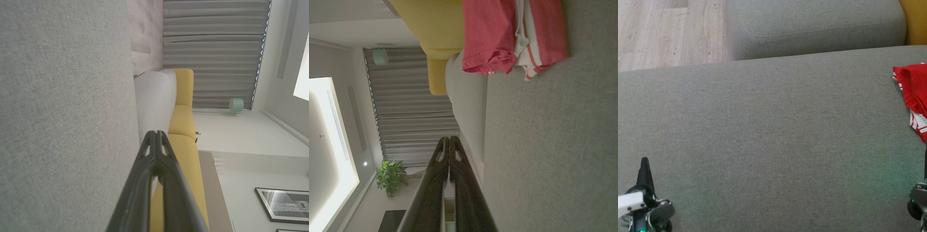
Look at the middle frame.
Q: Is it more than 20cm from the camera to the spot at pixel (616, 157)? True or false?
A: False
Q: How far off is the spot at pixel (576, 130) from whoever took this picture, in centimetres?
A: The spot at pixel (576, 130) sits about 13.5cm away.
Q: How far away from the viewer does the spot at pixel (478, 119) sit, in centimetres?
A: Roughly 61.3cm from the viewpoint.
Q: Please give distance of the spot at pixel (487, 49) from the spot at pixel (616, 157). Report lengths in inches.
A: About 6.9in, straight-line.
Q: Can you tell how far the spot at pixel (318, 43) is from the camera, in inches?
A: Somewhere near 83.5in.
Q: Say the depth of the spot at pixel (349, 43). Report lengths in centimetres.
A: The camera is 262.2cm from the spot at pixel (349, 43).
